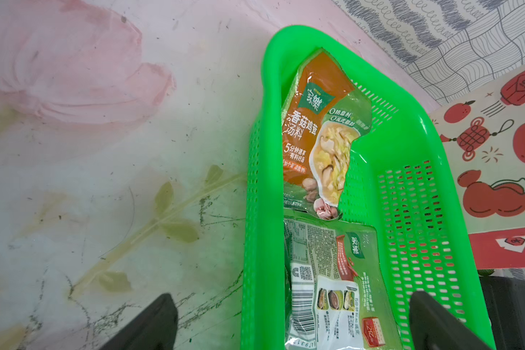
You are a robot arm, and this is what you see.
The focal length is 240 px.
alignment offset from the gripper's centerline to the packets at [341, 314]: Right 4.7 cm, then down 13.6 cm.
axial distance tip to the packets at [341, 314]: 8.8 cm.
